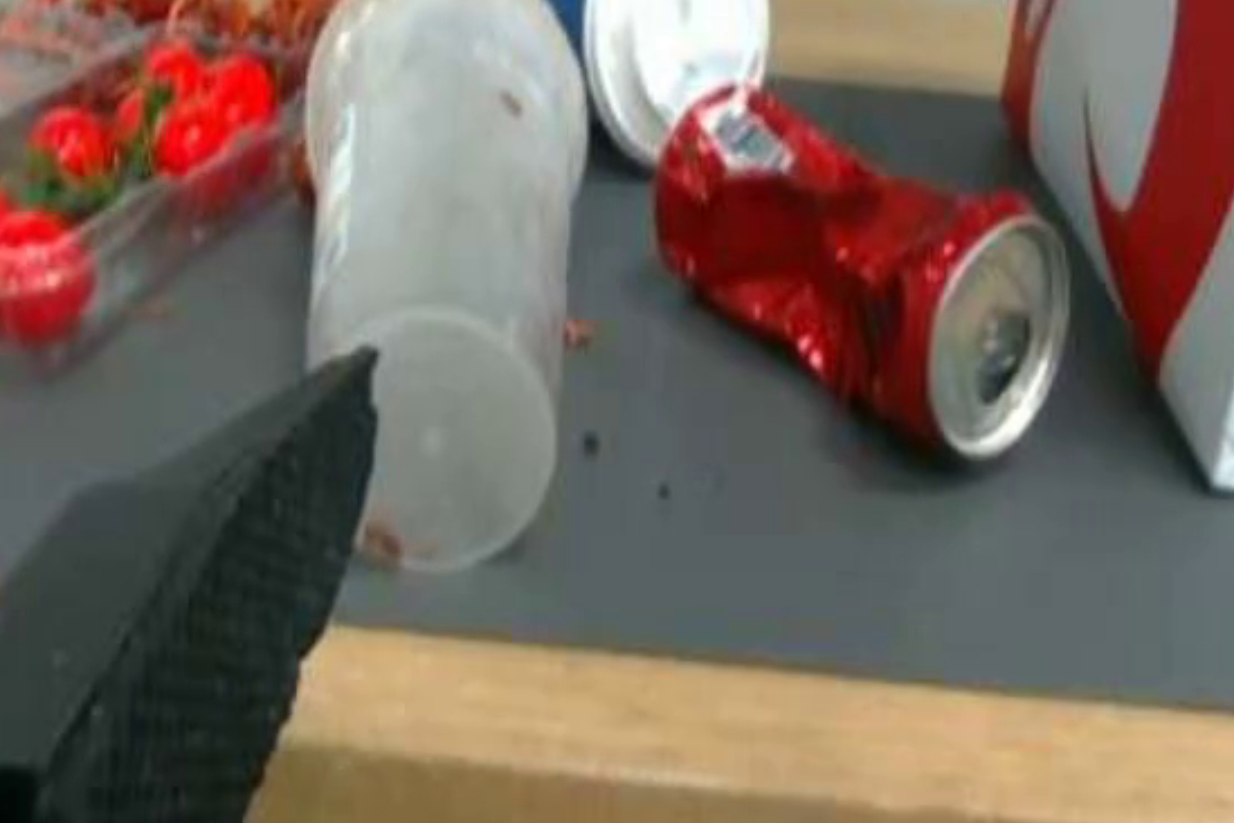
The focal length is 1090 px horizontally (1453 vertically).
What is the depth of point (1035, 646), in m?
0.262
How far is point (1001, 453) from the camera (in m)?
0.326
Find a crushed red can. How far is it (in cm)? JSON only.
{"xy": [920, 300], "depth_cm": 29.9}
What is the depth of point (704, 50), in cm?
47.9
